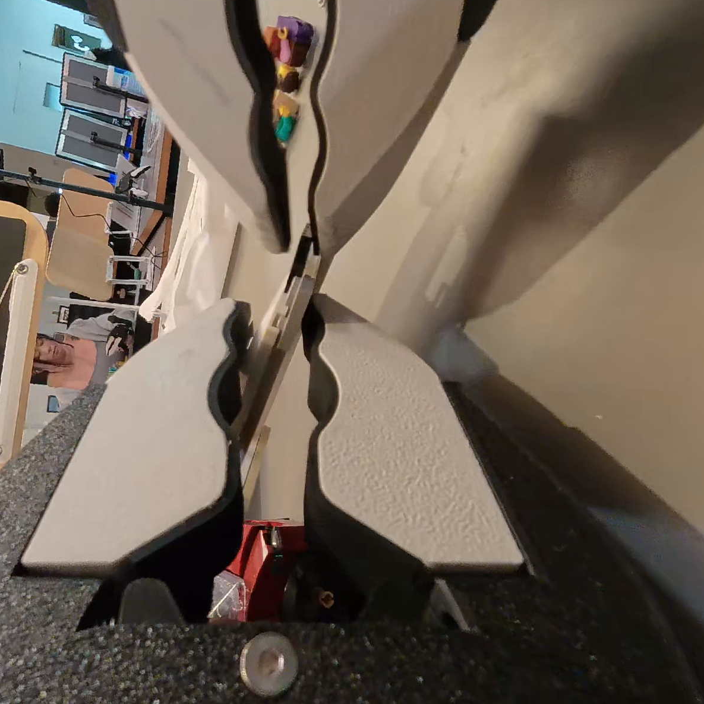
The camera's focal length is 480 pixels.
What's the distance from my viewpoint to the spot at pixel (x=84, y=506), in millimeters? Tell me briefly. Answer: Maybe 65 millimeters.
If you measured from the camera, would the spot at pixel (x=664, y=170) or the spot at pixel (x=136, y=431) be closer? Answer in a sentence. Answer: The spot at pixel (x=136, y=431) is closer.
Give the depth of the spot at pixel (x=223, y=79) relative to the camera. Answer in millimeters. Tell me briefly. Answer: Roughly 86 millimeters.
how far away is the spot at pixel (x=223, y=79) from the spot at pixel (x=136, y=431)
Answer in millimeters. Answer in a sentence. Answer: It's about 67 millimeters.
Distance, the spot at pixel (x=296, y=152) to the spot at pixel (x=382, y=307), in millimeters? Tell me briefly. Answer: Approximately 138 millimeters.
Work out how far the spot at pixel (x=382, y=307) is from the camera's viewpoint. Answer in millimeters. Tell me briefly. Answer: 178 millimeters, roughly.
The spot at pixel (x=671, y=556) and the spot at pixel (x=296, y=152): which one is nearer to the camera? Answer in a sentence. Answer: It's the spot at pixel (x=671, y=556).
